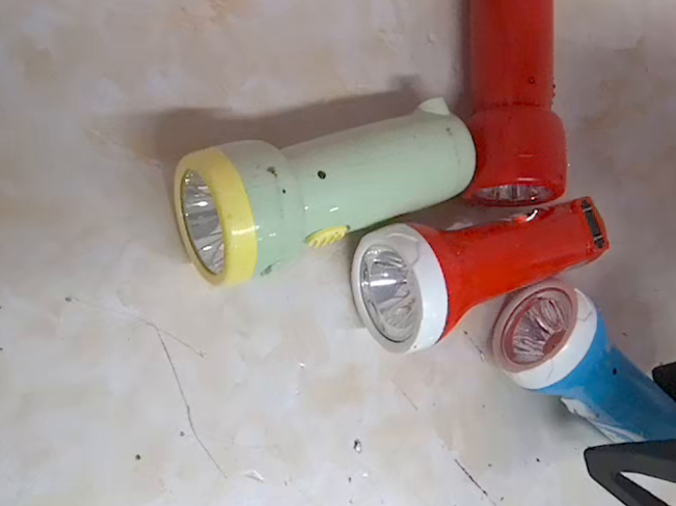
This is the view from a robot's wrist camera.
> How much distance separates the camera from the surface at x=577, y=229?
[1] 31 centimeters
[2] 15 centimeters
1
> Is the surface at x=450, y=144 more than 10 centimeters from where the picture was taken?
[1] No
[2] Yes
2
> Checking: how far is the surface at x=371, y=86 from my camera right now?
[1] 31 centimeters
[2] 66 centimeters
1
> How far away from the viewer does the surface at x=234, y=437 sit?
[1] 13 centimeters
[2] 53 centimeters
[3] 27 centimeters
3
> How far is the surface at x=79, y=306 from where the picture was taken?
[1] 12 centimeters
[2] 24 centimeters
2
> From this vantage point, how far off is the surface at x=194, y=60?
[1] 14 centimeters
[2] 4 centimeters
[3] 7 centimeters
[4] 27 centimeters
4
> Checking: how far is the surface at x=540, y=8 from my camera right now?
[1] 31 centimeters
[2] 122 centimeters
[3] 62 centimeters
1
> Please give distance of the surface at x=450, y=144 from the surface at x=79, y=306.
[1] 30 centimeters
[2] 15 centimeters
2
